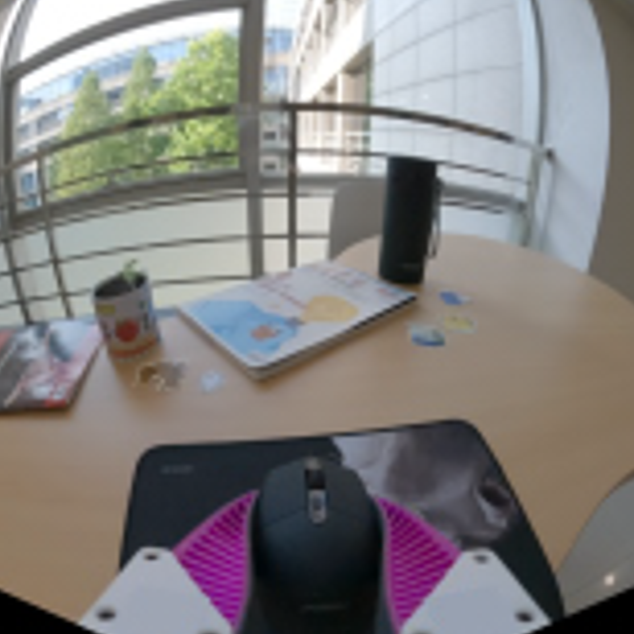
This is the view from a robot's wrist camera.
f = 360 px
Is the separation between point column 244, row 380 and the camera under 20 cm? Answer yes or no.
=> No.
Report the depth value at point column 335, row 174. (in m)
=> Point column 335, row 174 sits about 1.627 m away.
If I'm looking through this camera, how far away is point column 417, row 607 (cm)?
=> The camera is 6.6 cm from point column 417, row 607.
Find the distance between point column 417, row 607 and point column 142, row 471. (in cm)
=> They're about 25.0 cm apart.
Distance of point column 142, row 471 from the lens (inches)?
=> Somewhere near 9.7 in.
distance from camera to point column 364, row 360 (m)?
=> Approximately 0.395 m.
